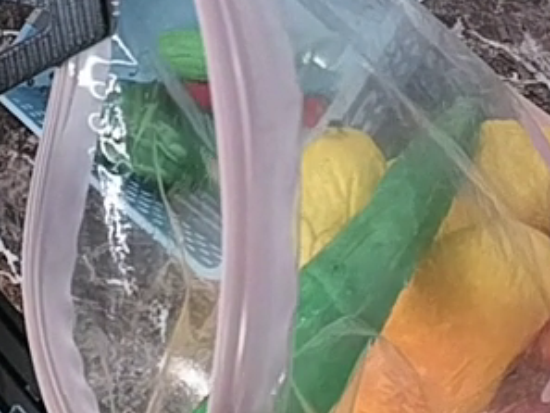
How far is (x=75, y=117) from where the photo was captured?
16.1 cm

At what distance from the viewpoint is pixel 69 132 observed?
0.529ft

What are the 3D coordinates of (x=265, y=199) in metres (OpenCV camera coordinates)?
(-0.001, -0.001, 0.096)

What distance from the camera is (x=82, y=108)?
161mm

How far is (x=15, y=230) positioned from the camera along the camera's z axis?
536 mm

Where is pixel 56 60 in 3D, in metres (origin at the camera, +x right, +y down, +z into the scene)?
(-0.057, -0.038, 0.156)

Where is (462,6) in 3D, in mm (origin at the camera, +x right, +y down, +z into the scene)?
(131, -135, 410)

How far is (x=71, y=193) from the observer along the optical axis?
15.9 cm

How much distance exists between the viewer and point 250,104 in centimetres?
9.7

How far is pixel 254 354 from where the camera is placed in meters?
0.093

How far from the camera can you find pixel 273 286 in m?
0.095

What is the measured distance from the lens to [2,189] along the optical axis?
0.560 m
